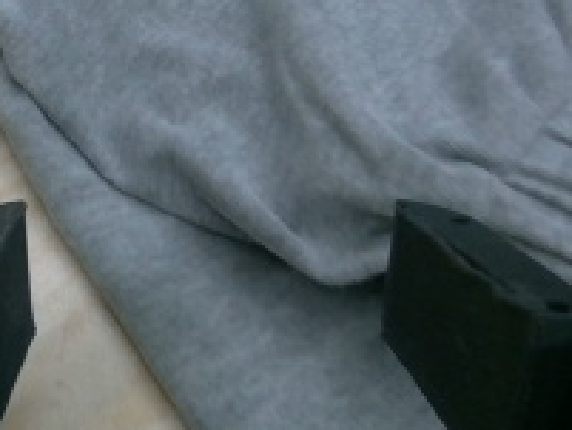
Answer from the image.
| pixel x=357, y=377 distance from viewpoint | 14.6 cm |
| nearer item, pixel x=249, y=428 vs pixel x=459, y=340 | Pixel x=459, y=340 |
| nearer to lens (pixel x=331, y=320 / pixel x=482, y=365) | Pixel x=482, y=365 |
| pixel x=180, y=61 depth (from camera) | 15.2 cm |
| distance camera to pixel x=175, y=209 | 14.4 cm |
